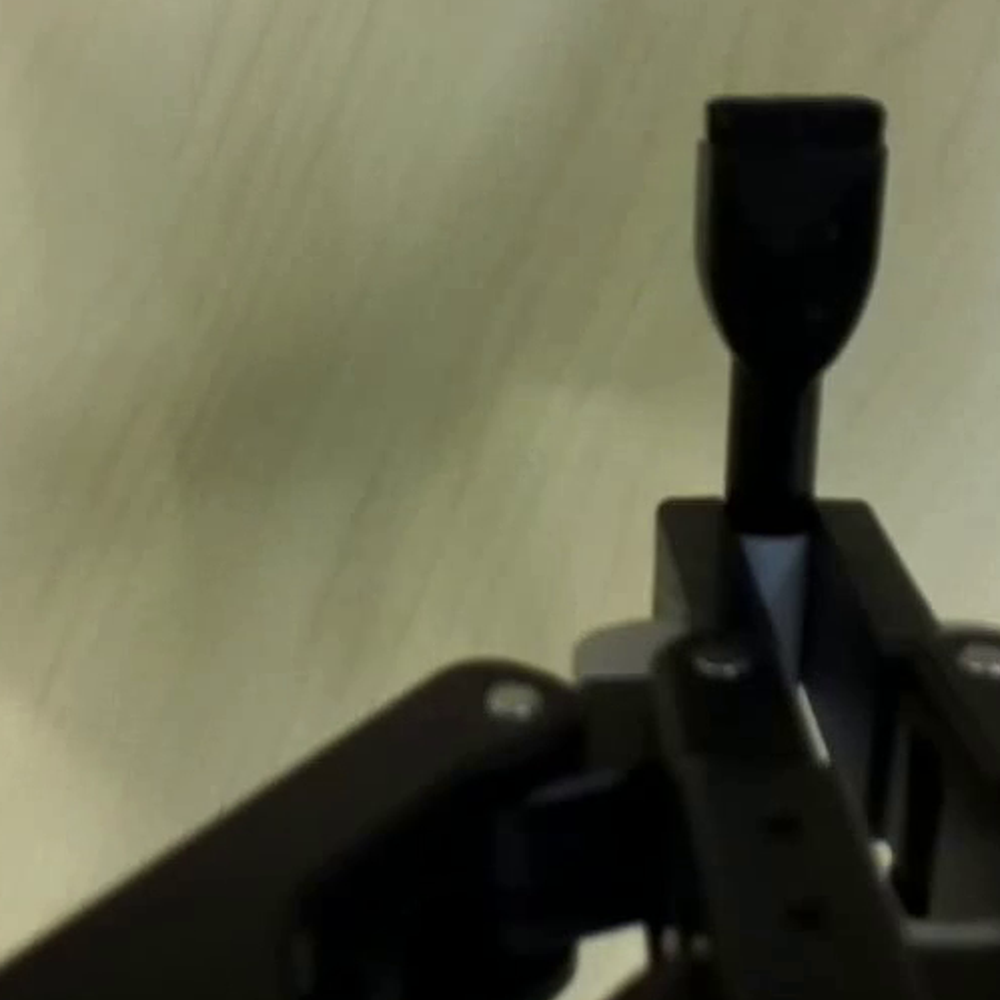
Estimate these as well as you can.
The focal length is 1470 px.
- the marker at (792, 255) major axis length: 4.8 centimeters
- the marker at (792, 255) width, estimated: 1.6 centimeters
